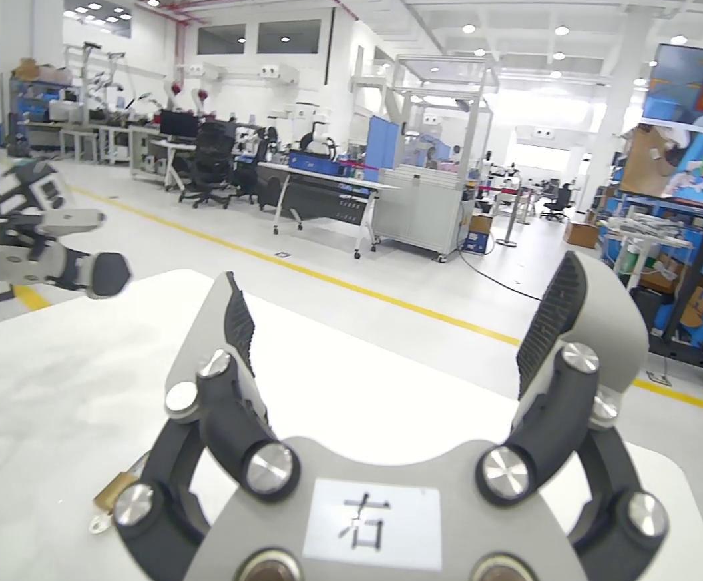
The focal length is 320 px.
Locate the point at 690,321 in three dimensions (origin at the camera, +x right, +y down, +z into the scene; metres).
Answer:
(2.564, 0.262, 2.093)

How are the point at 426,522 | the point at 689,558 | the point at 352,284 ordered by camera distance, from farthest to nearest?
the point at 352,284 → the point at 689,558 → the point at 426,522

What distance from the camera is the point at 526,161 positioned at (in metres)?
6.599

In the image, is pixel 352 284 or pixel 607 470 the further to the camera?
pixel 352 284

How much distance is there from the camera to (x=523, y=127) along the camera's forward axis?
645.2 centimetres

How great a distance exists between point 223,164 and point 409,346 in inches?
160.06

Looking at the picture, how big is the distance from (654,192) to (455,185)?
5.979 feet

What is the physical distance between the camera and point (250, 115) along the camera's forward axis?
6.991 m

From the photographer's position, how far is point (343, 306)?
2.448 m

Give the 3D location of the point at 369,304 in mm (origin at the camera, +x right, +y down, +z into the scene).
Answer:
(159, 93, 2531)

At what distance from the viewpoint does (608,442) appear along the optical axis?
0.283ft

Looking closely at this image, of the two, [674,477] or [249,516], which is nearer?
[249,516]

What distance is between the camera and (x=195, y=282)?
0.746 meters

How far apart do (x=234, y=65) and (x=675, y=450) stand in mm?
9392

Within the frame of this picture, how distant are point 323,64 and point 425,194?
4908mm

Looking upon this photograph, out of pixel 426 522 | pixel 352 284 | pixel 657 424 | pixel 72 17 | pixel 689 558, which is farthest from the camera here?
pixel 72 17

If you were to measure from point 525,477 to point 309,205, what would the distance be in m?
3.856

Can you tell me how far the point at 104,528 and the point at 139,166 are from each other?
718.1cm

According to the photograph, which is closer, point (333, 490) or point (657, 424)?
point (333, 490)

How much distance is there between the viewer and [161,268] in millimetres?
2720

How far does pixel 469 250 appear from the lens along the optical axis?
423.4 centimetres

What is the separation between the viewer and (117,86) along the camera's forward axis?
20.490 ft

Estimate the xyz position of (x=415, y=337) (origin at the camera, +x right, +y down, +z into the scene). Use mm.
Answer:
(453, 308, 2172)
